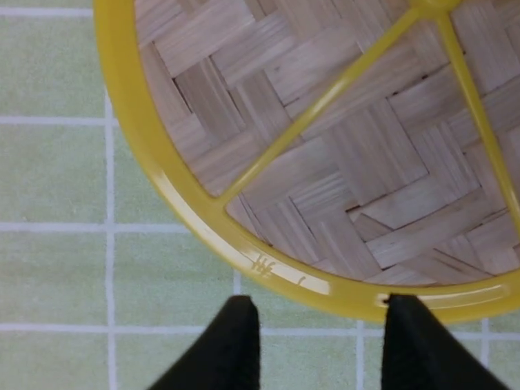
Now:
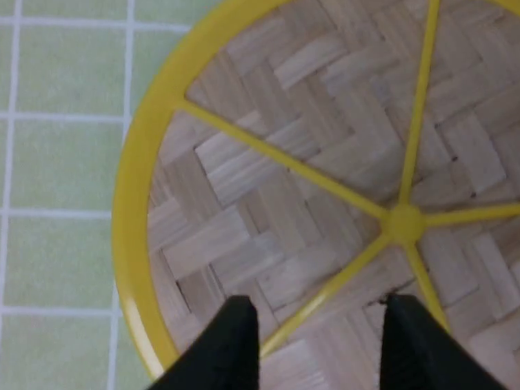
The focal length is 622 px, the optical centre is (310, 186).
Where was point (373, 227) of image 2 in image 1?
[400, 2]
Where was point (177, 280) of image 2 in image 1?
[173, 76]
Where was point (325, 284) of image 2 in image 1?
[344, 74]
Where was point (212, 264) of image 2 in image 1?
[212, 57]
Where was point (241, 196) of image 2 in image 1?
out of view
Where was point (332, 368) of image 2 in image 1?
[353, 170]
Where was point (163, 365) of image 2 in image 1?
[165, 171]
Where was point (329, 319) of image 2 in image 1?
[349, 114]
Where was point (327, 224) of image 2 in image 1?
[345, 4]
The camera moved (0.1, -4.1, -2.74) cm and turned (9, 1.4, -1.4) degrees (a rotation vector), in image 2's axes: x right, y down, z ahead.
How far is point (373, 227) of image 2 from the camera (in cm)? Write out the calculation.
Match in image 1: (400, 2)
Lens distortion: small
With the camera's turn undone = (400, 2) rotated by (-9, -1.4, 1.4) degrees = (385, 107)
Shift in y = 107 − 227 = -120 px
Pixels from centre = 107 − 186 = -79 px
Depth = (focal length × move down − pixels from centre × move ahead) ÷ shift = (622 × (-4.1) − (-79) × (-2.74)) ÷ (-120) = (-2550.2 − 216.46) ÷ (-120) = -2766.66 ÷ (-120) = 23.1 cm
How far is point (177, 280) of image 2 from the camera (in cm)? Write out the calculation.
Match in image 1: (173, 76)
Lens distortion: small
With the camera's turn undone = (173, 76) rotated by (-9, -1.4, 1.4) degrees = (161, 171)
Shift in y = 171 − 280 = -109 px
Pixels from centre = 171 − 186 = -15 px
Depth = (focal length × move down − pixels from centre × move ahead) ÷ shift = (622 × (-4.1) − (-15) × (-2.74)) ÷ (-109) = (-2550.2 − 41.1) ÷ (-109) = -2591.3 ÷ (-109) = 23.8 cm
